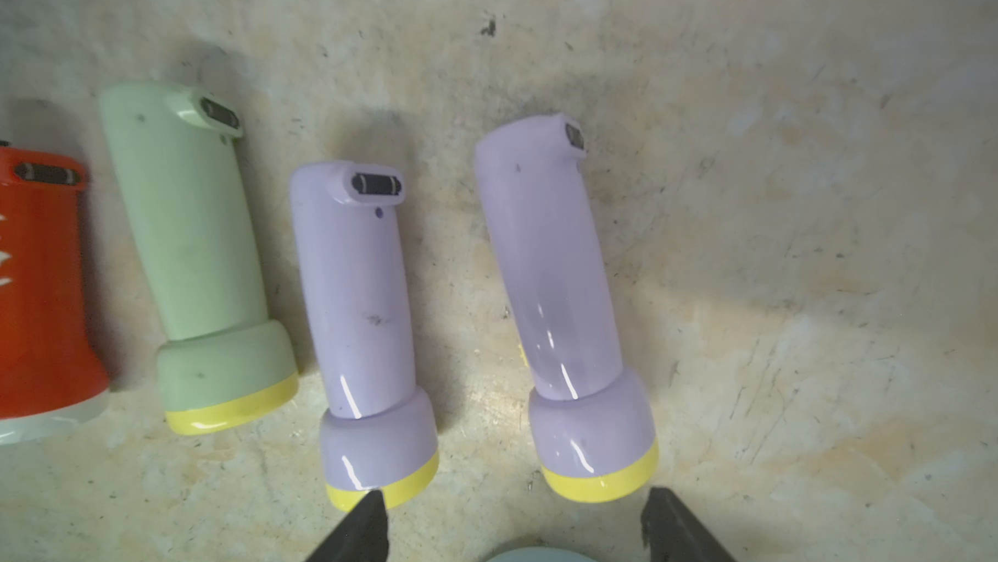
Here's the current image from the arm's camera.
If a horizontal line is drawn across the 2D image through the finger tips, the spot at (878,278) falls above it.
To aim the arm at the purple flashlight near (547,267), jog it 8 mm right and 39 mm up.
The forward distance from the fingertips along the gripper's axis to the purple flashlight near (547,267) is 48 mm.
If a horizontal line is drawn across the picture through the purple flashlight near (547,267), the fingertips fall below it.
